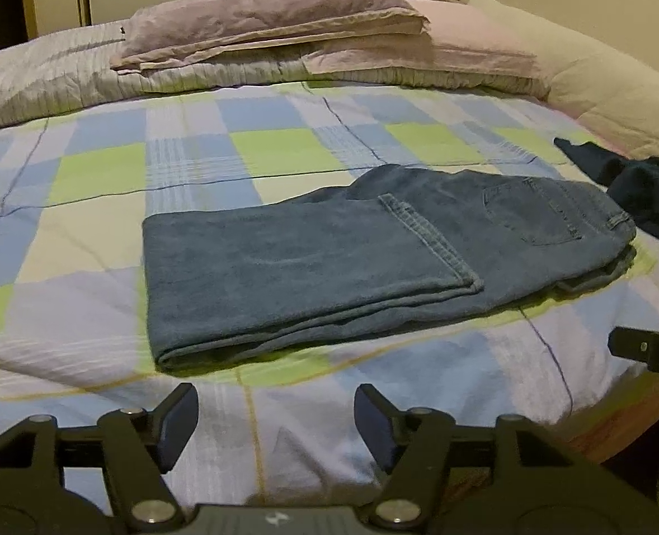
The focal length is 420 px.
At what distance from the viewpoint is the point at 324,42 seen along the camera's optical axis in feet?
2.89

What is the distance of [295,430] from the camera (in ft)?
0.84

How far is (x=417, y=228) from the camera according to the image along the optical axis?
1.508 ft

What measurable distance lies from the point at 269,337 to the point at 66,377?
161 millimetres

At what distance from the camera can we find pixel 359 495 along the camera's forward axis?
0.24 m

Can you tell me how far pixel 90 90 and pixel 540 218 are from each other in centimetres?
83.1

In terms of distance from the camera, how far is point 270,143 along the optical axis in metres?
0.64

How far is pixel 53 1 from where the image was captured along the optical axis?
1410mm

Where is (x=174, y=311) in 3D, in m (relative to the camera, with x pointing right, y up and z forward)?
(-0.126, -0.035, 0.328)

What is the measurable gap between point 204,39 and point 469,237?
0.69 metres

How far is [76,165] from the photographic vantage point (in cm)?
54.7

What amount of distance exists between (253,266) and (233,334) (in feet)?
0.29

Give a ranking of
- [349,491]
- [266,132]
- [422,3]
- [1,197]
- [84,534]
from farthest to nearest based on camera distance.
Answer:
1. [422,3]
2. [266,132]
3. [1,197]
4. [349,491]
5. [84,534]

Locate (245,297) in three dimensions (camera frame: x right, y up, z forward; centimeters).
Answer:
(-7.0, -2.5, 34.9)

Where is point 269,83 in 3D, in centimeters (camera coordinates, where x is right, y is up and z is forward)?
(-12.3, 41.1, 87.1)

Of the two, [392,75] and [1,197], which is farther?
[392,75]

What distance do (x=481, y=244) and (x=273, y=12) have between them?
0.71 metres

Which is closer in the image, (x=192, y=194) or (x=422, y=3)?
(x=192, y=194)

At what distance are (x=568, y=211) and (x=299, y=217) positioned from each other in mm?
375

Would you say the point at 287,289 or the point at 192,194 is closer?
the point at 287,289

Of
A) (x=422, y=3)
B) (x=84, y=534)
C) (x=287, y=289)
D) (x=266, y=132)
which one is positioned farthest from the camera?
(x=422, y=3)

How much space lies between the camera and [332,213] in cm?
46.8

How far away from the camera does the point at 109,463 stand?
0.234 feet
